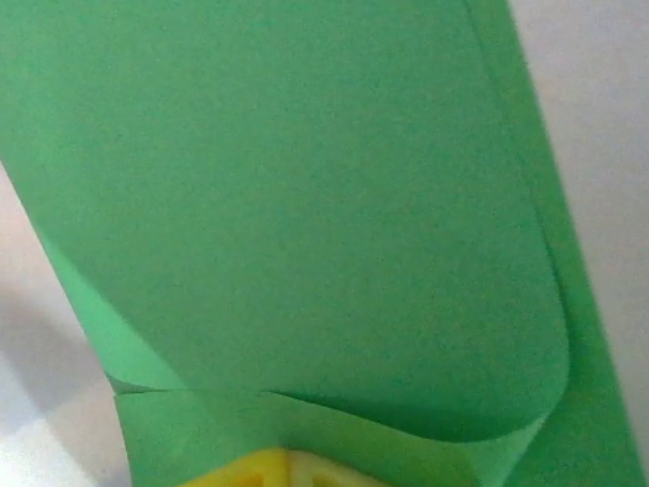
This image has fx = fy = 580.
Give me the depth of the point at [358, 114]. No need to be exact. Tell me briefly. Roughly 6 centimeters from the viewpoint.
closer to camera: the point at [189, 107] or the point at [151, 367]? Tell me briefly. The point at [189, 107] is the nearer one.
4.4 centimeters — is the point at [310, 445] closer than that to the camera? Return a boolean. false
